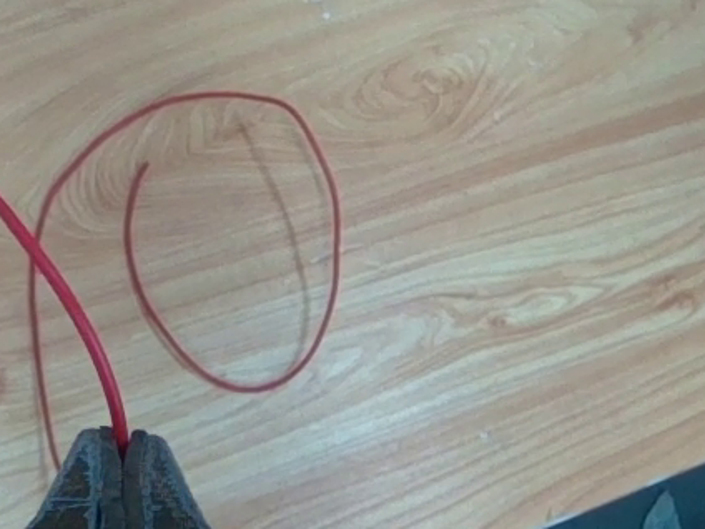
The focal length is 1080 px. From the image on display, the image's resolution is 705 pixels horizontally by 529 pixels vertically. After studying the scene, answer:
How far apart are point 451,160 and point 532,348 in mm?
75

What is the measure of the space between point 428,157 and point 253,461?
130 millimetres

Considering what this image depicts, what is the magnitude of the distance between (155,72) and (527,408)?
18.1 centimetres

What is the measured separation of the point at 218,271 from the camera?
1.253 ft

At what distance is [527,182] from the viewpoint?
424 millimetres

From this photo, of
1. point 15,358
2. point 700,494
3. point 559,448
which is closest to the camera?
point 15,358

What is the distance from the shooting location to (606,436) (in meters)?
0.415

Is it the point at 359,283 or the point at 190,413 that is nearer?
the point at 190,413

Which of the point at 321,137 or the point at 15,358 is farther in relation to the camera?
the point at 321,137

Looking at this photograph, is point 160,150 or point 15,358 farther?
point 160,150

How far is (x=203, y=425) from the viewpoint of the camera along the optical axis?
370mm

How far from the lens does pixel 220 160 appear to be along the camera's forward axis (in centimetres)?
39.0

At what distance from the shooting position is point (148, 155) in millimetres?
382

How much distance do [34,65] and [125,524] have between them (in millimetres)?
303

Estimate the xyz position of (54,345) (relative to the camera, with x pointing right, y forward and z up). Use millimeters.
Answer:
(-103, 360, -28)

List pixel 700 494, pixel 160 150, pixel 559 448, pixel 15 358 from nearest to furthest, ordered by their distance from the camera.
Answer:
pixel 15 358 < pixel 160 150 < pixel 559 448 < pixel 700 494

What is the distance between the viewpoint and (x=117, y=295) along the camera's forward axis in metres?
0.370

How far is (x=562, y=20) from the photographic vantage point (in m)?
0.440

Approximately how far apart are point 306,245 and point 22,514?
0.138m

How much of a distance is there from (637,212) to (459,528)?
0.138 meters

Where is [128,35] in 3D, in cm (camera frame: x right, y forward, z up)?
(-8.1, 38.8, 8.3)

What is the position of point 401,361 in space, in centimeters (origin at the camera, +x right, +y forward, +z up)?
(1.6, 39.6, -3.5)

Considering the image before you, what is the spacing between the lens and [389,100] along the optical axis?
16.27 inches
